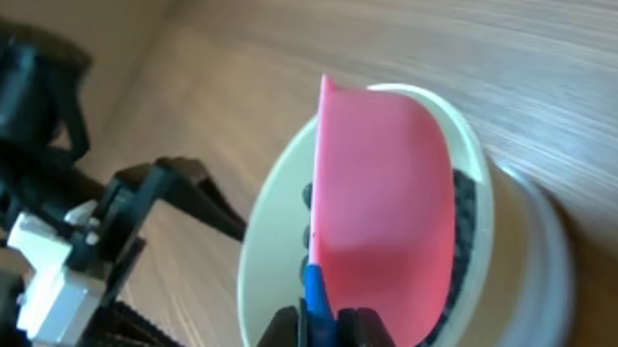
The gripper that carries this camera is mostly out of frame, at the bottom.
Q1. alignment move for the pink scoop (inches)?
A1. The offset is 0.5 inches to the right and 0.1 inches up.

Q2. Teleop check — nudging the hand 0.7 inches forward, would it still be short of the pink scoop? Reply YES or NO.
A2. YES.

